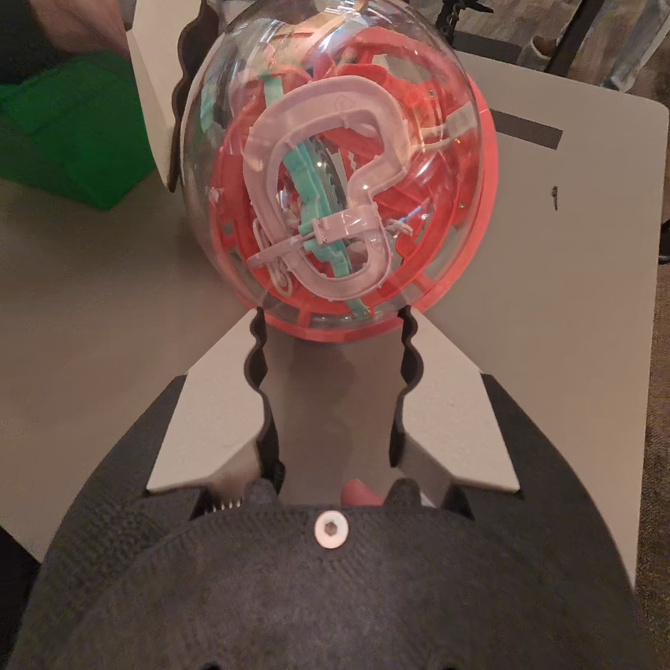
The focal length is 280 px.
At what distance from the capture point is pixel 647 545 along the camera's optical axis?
0.752m

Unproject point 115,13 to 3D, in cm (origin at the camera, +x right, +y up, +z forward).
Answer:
(-14.4, 21.1, 18.4)

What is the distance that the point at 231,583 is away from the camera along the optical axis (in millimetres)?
43

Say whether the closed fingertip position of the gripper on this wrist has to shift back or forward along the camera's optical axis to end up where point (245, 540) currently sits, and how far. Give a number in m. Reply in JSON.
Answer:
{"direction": "back", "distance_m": 0.105}

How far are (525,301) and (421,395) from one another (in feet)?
0.720

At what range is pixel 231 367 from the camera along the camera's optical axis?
9.2 cm

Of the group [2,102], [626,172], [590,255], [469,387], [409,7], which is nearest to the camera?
[469,387]

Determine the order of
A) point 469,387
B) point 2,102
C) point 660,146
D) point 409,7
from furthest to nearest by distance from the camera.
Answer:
point 660,146, point 2,102, point 409,7, point 469,387

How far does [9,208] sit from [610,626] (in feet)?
1.554

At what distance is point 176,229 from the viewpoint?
0.906ft

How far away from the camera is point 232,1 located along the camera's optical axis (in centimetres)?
15.0

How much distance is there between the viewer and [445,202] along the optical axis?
0.383ft

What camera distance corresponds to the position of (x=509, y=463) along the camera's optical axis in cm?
6.4

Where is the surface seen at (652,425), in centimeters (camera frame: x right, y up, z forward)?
(100.0, -28.5, 88.7)

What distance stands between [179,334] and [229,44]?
183 millimetres

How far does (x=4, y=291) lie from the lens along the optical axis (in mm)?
241

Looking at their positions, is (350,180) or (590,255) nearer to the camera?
(350,180)

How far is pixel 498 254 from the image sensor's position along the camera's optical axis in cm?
26.8

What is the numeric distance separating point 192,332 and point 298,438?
12.2 centimetres

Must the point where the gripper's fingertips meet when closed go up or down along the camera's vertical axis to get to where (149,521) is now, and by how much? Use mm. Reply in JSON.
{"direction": "down", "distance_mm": 50}

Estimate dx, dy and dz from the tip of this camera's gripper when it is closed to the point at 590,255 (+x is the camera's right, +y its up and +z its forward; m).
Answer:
(0.243, 0.061, 0.116)

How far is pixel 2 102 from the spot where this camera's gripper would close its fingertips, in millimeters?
266

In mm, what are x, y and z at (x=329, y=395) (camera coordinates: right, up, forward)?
(-4, -44, 207)

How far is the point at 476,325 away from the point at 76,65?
0.371 m

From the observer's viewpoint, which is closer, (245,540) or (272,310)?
(245,540)

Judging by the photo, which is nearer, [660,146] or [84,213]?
[84,213]

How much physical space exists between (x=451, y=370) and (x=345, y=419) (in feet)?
0.398
